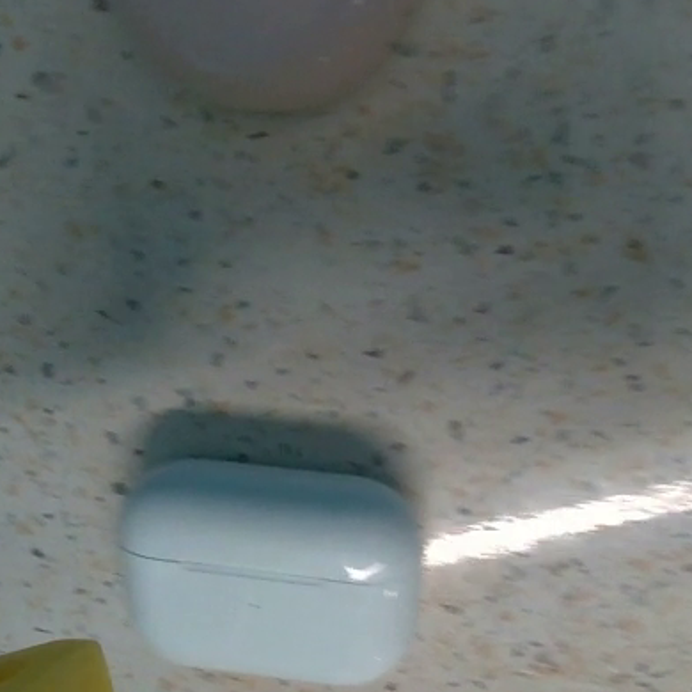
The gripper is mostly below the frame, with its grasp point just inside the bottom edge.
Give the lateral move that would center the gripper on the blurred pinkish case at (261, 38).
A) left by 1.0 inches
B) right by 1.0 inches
A
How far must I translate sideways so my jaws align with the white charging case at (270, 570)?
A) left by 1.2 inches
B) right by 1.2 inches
A
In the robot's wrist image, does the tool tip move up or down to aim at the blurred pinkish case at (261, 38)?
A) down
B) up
B
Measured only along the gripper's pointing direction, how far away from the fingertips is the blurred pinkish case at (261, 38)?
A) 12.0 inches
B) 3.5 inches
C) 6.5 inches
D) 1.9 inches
D
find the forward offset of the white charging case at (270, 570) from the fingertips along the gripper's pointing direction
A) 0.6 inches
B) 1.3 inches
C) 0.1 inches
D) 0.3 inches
B
